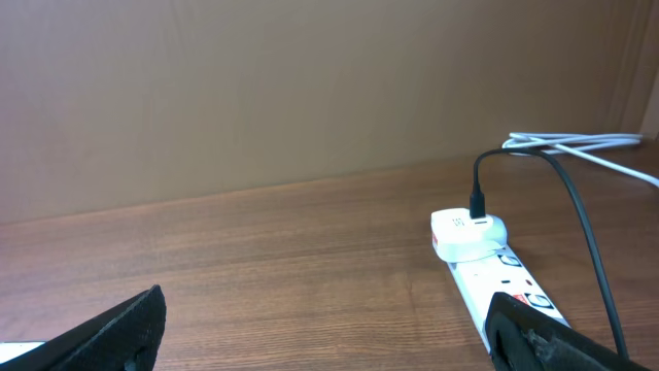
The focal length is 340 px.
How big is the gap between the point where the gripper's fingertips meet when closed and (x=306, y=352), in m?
0.233

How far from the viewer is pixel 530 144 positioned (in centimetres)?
57.8

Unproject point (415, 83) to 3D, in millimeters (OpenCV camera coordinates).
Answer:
(150, -169, 562)

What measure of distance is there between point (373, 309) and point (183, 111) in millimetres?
463

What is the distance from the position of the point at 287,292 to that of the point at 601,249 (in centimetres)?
33.9

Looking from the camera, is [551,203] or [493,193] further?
[493,193]

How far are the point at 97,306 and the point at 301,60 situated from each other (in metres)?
0.447

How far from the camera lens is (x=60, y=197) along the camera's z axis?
0.656 m

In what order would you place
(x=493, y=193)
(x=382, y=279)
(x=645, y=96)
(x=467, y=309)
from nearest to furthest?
(x=467, y=309) < (x=382, y=279) < (x=493, y=193) < (x=645, y=96)

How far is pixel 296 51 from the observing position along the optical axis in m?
0.540

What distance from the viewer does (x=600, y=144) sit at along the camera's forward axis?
21.74 inches

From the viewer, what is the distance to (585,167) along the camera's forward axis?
0.512 m

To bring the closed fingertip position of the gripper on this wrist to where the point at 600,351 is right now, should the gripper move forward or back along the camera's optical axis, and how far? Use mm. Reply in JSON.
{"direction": "back", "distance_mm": 34}

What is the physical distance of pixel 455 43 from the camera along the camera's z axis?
53.5 cm

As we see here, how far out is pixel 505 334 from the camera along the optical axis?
0.281ft

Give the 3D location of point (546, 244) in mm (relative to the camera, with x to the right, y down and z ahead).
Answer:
(247, 68, 373)

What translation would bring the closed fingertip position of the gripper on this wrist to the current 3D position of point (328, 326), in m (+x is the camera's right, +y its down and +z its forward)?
(0.003, 0.101, 0.225)

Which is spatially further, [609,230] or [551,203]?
[551,203]

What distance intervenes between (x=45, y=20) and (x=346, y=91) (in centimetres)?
48.7

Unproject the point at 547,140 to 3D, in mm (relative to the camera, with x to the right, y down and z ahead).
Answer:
(383, -76, 574)

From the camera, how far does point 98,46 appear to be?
536 millimetres

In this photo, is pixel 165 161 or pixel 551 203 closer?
pixel 551 203

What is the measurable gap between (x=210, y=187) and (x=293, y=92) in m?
0.247

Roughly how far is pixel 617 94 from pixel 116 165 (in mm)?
903

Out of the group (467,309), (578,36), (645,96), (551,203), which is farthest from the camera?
(645,96)

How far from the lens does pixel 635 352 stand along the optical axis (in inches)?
9.88

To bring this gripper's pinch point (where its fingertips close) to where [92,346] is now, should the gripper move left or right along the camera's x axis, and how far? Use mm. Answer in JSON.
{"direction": "left", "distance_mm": 47}
